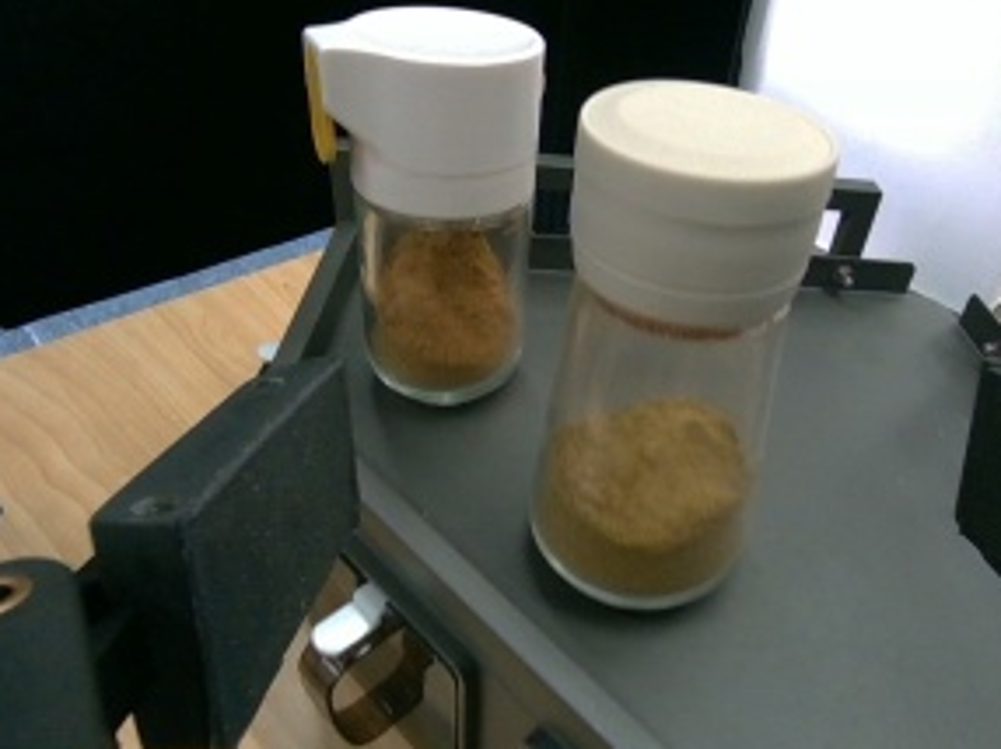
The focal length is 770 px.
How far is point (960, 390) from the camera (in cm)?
29.3
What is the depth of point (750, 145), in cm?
14.4
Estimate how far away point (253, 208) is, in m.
1.245
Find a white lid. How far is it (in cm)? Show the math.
Position in the image: (708, 166)
Endpoints: (575, 179), (816, 227)
Size in the image = sqrt((816 - 575)^2 + (227 - 179)^2) = 246 px
Real size ≈ 4.7 cm
Depth = focal length * real size / size in the image = 770 * 4.7 / 246 = 14.7 cm
